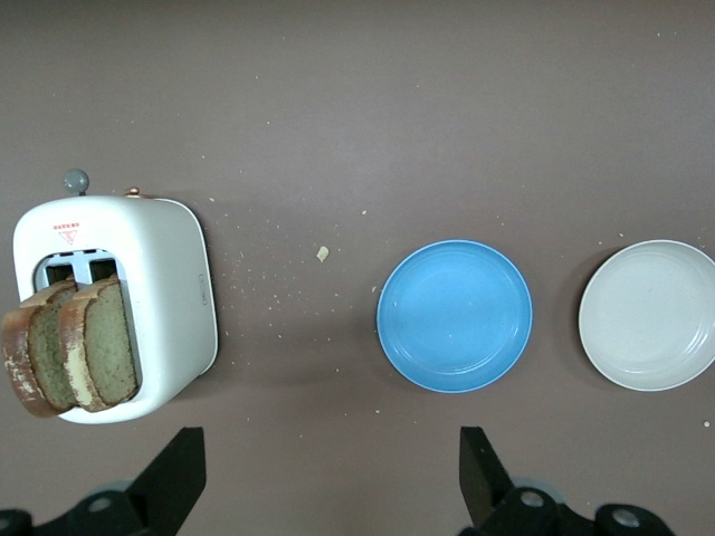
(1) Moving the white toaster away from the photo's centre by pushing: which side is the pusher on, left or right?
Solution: right
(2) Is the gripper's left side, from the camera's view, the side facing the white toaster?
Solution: yes
